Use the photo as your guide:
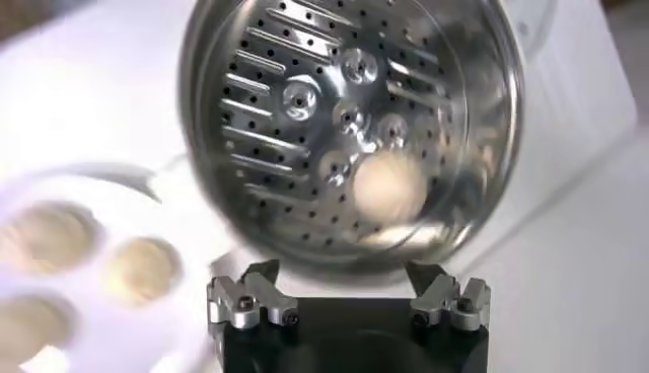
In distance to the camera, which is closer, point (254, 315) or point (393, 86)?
point (254, 315)

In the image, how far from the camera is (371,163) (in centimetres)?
32.5

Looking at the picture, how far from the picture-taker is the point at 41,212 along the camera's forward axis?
0.383m

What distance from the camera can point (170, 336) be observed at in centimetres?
43.6

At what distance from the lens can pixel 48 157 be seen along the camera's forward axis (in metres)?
0.393

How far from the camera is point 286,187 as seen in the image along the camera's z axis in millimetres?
321

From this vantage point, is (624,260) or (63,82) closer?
(63,82)

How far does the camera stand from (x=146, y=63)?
414mm

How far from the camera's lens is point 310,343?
0.435 feet

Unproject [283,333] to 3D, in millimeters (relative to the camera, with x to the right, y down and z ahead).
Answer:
(-19, 61, 139)

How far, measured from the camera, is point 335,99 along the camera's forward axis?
0.328 meters

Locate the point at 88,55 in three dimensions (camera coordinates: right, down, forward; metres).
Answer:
(-0.290, -0.160, 0.398)

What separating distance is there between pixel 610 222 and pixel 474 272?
0.321 metres

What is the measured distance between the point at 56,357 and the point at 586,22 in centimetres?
95.8

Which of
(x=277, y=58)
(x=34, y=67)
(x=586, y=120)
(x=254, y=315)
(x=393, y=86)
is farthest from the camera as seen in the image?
(x=586, y=120)

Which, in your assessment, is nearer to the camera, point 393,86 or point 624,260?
point 393,86

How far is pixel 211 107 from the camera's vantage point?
29.4cm

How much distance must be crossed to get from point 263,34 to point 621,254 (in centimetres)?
77.3

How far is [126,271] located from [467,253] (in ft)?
1.679

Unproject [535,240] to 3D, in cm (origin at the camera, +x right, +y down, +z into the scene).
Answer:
(37.1, 9.4, 58.9)

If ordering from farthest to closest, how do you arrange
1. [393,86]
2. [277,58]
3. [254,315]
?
[393,86] > [277,58] > [254,315]

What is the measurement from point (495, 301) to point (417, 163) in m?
0.387

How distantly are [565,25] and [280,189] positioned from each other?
1.978 ft
